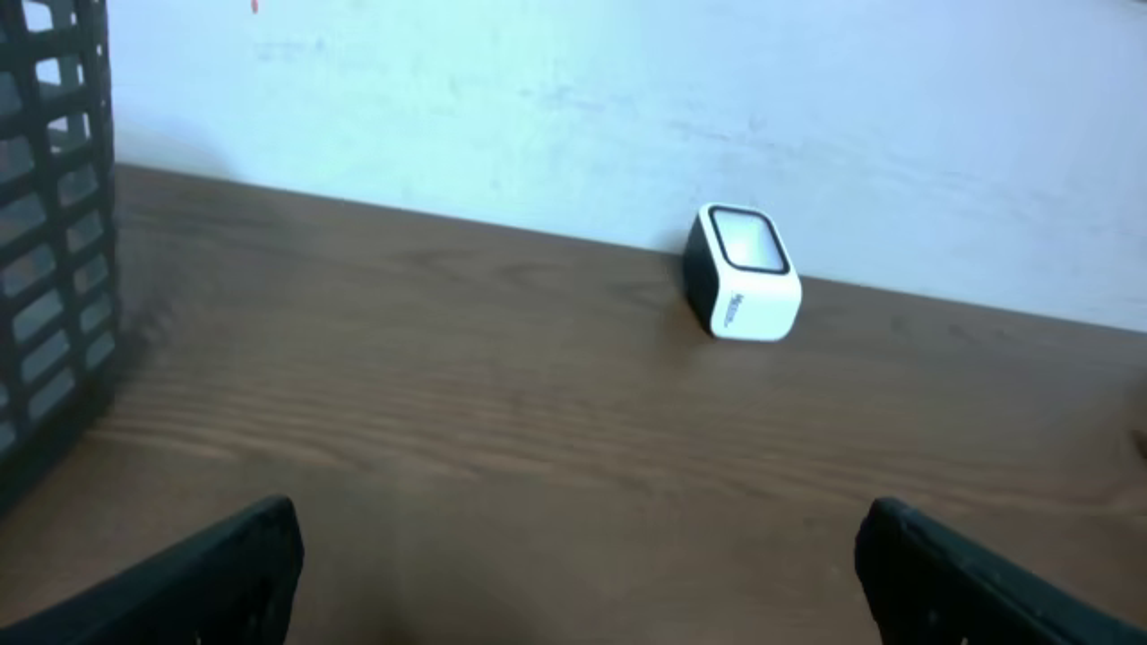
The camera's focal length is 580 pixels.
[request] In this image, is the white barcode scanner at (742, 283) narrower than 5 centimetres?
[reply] no
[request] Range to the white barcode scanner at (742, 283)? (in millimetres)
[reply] about 514 millimetres
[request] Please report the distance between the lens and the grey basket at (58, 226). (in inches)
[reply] about 9.3 inches
